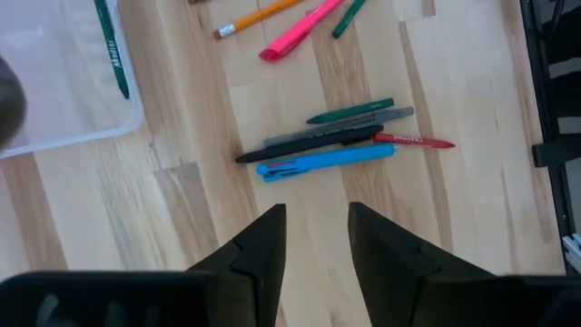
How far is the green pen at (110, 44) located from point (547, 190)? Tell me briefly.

I get 46.3 cm.

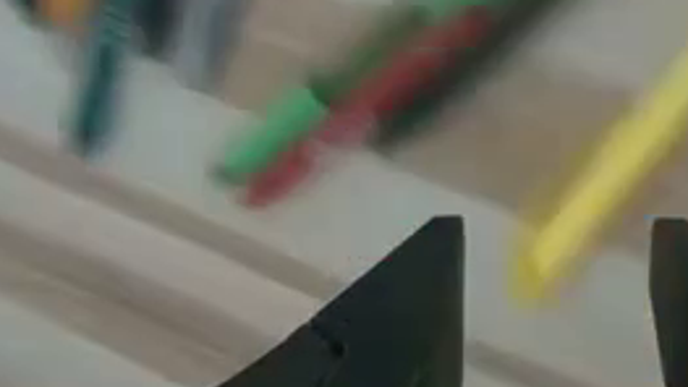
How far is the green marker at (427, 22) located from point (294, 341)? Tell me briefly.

I get 15.4 cm.

